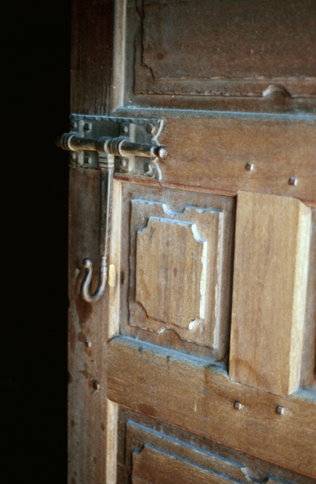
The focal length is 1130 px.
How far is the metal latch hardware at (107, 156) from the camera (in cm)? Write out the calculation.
Opposite edges: (72, 114), (102, 295)
Actual span ≈ 26.6 cm
Span in the image = √((102 - 72)² + (295 - 114)²) = 183 px
Depth = focal length × actual span / span in the image = 1130 × 26.6 / 183 = 164.3 cm
